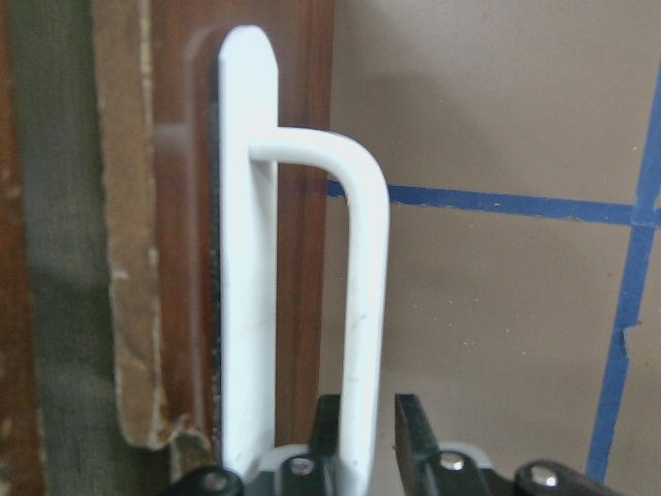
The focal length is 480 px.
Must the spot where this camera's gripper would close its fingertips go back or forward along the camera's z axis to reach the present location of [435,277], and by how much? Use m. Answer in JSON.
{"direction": "forward", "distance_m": 0.101}

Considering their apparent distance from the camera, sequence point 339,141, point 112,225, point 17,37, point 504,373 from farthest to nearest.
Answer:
point 504,373 → point 339,141 → point 112,225 → point 17,37

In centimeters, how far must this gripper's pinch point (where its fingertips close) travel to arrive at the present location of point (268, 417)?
3.6

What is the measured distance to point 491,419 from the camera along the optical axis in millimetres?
265

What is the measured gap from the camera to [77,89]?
0.299 ft

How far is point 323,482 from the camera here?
4.17 inches

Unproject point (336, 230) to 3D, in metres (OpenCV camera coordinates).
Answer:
(0.000, -0.008, 0.272)

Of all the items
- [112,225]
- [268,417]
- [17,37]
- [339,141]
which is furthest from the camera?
[268,417]

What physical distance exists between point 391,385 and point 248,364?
0.162 m

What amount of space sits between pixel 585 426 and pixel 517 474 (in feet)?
0.571

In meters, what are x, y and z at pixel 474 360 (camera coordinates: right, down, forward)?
(0.076, 0.063, 0.262)

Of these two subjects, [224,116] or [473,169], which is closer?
[224,116]

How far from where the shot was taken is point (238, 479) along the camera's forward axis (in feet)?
0.346

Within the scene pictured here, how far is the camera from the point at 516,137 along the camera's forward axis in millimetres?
235

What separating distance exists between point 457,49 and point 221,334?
0.182 m

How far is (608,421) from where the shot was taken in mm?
245

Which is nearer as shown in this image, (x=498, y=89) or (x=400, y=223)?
(x=498, y=89)

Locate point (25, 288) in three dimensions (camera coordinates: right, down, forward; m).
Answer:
(-0.059, 0.008, 0.090)

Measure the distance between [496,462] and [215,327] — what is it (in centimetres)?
20.5

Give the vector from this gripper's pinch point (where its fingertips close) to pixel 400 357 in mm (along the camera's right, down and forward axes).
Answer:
(26, 5, 115)

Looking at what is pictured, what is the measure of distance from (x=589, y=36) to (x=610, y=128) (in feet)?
0.142

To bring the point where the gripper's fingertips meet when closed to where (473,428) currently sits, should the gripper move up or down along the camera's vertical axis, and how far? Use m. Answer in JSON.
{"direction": "down", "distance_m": 0.043}

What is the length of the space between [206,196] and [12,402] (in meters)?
0.063

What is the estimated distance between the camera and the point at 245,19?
0.143m

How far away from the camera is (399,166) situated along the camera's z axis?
0.256 meters

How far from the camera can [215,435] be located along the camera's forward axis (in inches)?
5.43

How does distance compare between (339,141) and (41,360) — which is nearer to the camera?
(41,360)
